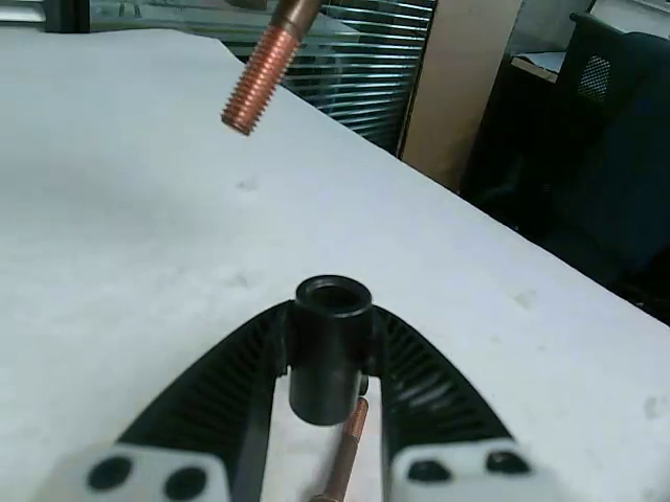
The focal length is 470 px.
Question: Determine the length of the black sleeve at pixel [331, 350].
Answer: 4.4 centimeters

